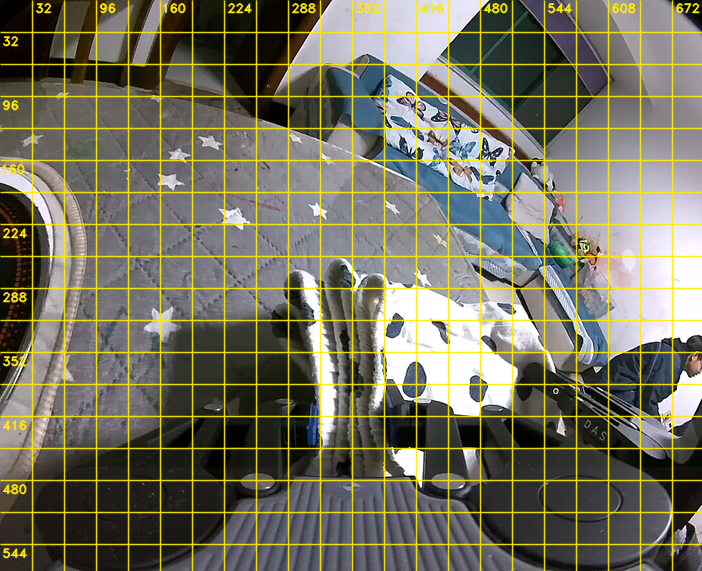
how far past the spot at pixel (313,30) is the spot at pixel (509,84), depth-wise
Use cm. 90.3 cm.
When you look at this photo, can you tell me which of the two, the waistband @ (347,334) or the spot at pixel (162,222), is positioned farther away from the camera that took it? The spot at pixel (162,222).
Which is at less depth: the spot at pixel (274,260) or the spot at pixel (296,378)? The spot at pixel (296,378).
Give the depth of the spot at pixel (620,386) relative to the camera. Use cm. 136.2 cm.
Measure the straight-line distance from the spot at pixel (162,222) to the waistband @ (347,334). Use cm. 18.2 cm.
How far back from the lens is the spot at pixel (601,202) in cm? 224.8 cm.
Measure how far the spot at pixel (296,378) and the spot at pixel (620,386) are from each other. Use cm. 198.5 cm.
